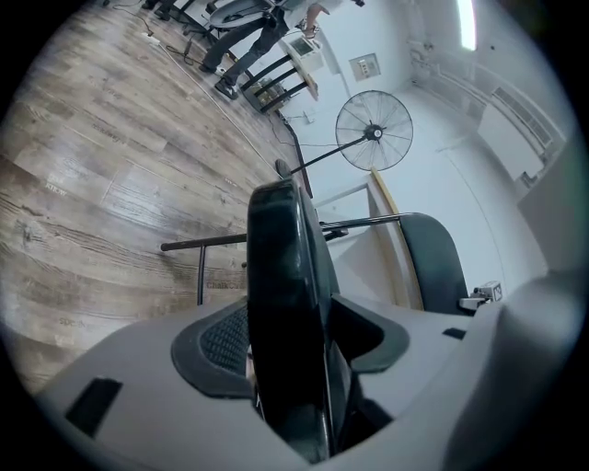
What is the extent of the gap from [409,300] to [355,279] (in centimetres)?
102.1

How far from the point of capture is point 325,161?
2181 mm

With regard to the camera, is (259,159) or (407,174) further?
(407,174)

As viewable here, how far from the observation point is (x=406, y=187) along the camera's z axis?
1.447m

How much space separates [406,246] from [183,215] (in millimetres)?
947

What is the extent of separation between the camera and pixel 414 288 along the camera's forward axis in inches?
17.89

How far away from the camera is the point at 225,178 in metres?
0.733

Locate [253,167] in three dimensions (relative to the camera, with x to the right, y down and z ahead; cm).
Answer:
(-30.9, -50.5, 102.1)

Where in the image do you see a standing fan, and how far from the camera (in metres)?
(373,132), 1.031 metres

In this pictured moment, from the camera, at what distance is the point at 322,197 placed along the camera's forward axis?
2.779 feet

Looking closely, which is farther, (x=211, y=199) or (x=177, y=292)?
(x=211, y=199)

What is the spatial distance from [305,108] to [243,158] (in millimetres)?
2505

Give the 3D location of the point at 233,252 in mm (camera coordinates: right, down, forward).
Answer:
(-288, 101, 640)

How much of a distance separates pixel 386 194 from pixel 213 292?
0.909 metres

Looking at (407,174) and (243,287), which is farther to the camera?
(407,174)

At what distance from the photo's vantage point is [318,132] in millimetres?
2449

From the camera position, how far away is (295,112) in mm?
2376

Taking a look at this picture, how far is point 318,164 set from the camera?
7.330ft
